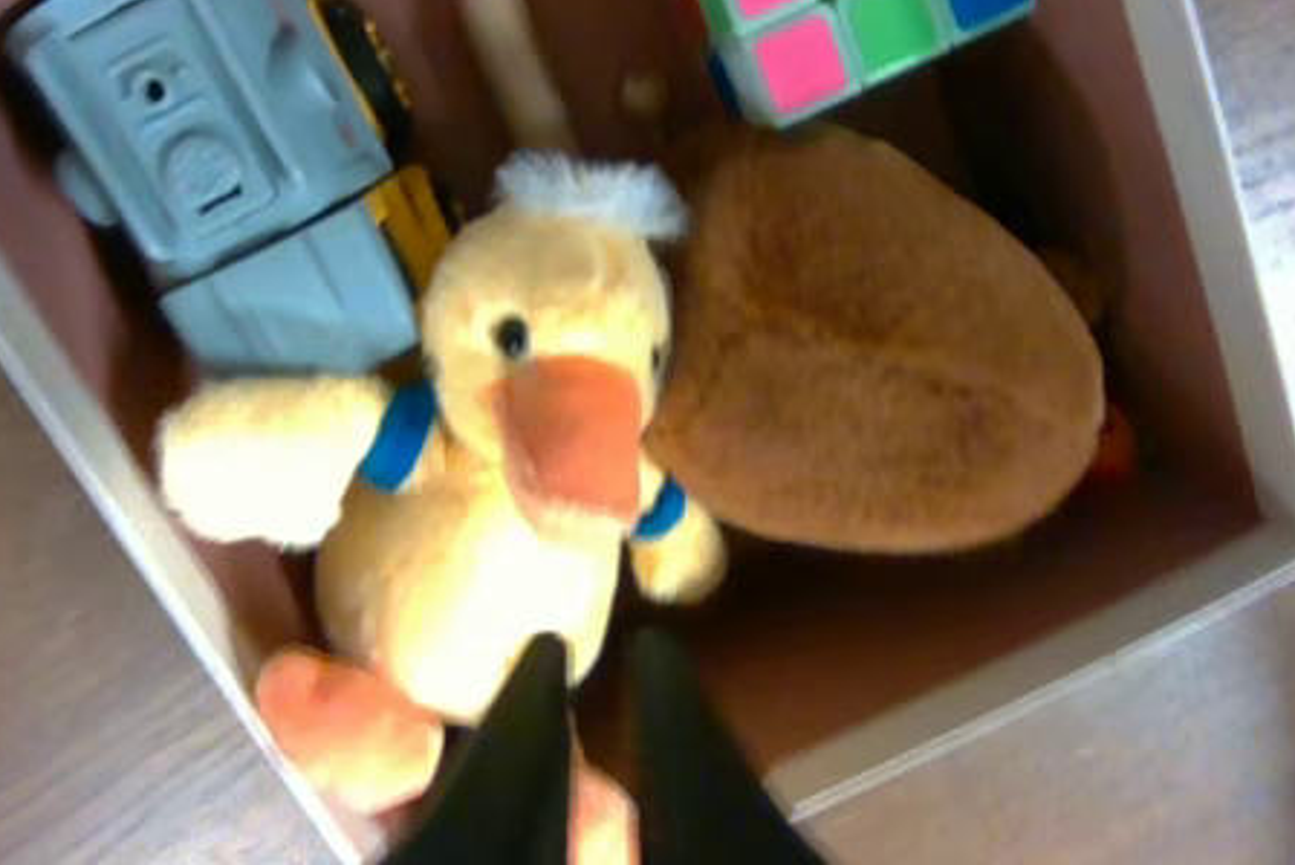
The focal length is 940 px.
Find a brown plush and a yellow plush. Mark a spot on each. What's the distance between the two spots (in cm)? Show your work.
Brown plush: pixel (880, 415), depth ≈ 16.3 cm
Yellow plush: pixel (469, 556), depth ≈ 17.7 cm
Difference across the image ≈ 7.8 cm
Depth difference = 17.7 - 16.3 = 1.4 cm
Total distance = √(difference across the image² + depth difference²) = √(7.8² + 1.4²) = 7.9 cm
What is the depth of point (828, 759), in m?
0.19
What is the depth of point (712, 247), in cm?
17.1
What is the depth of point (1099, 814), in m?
0.30
